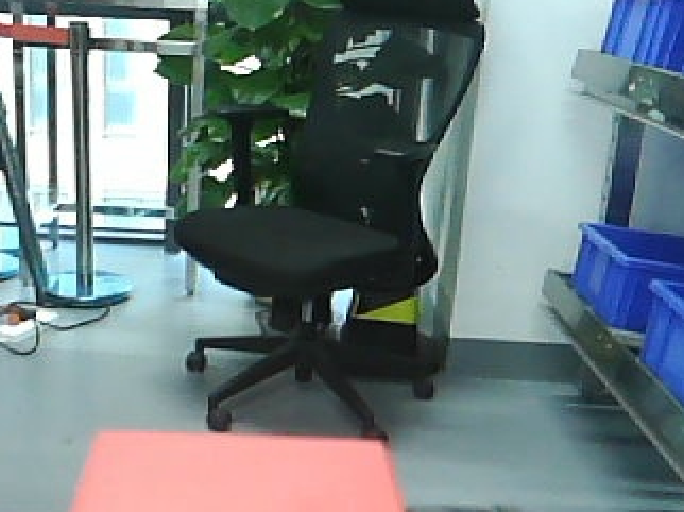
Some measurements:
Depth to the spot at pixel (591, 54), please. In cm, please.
around 246.5 cm

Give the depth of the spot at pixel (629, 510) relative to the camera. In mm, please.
around 2237 mm

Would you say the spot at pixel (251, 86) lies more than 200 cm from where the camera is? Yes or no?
yes

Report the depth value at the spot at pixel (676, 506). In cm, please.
around 227.2 cm

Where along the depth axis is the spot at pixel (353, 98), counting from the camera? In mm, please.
around 2710 mm

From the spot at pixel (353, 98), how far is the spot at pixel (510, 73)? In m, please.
around 0.389 m

